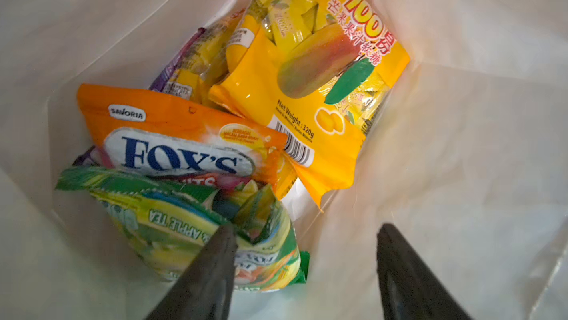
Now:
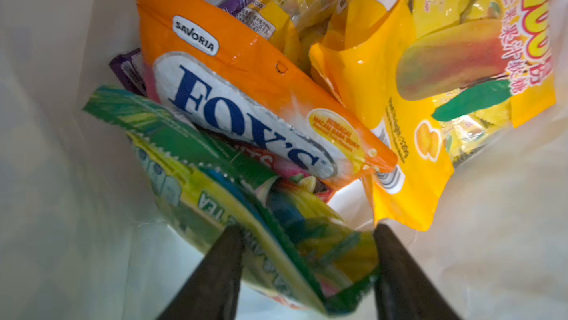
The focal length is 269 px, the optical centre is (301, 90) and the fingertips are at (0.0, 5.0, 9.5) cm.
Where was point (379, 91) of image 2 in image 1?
[262, 97]
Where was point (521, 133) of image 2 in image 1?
[398, 89]
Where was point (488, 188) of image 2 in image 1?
[390, 137]
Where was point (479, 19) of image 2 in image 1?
[323, 27]
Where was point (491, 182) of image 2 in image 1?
[391, 132]
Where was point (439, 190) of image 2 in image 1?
[354, 153]
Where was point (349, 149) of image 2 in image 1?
[252, 143]
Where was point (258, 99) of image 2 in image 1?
[182, 136]
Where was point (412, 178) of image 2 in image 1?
[323, 150]
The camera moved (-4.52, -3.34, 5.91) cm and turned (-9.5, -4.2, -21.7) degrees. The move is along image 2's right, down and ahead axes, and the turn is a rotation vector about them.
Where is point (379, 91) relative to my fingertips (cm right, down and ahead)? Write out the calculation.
In image 1: (262, 97)
Lens distortion: small
Corrected for the turn = (262, 97) rotated by (9.5, 4.2, 21.7) degrees = (290, 42)
Disparity in x = 290 − 379 = -89 px
Pixels from centre = 290 − 301 = -11 px
Depth = (focal length × move right − pixels from centre × move ahead) / disparity = (269 × (-4.52) − (-11) × 5.91) / (-89) = (-1215.88 − (-65.01)) / (-89) = -1150.87 / (-89) = 12.9 cm
Right of the camera = (x − centre x) × depth / focal length = (379 − 301) × 12.9 / 269 = 3.7 cm
Down from the camera = (y − centre y) × depth / focal length = (91 − 90) × 12.9 / 269 = 0.0 cm
Offset = (right, down, depth) − fingertips = (3.7, 0.0, 12.9) − (0.0, 5.0, 9.5) = (3.7, -5.0, 3.4) cm
Between the fingers? no
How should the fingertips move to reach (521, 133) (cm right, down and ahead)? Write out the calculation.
In image 1: (398, 89)
Lens distortion: small
Corrected for the turn = (398, 89) rotated by (9.5, 4.2, 21.7) degrees = (423, 86)
Disparity in x = 423 − 521 = -98 px
Pixels from centre = 423 − 301 = 122 px
Depth = (focal length × move right − pixels from centre × move ahead) / disparity = (269 × (-4.52) − 122 × 5.91) / (-98) = (-1215.88 − 721.02) / (-98) = -1936.9 / (-98) = 19.8 cm
Right of the camera ≈ 16.2 cm
Down from the camera ≈ 3.0 cm
Offset = (right, down, depth) − fingertips = (16.2, 3.0, 19.8) − (0.0, 5.0, 9.5) = (16.2, -2.0, 10.3) cm
Between the fingers? no
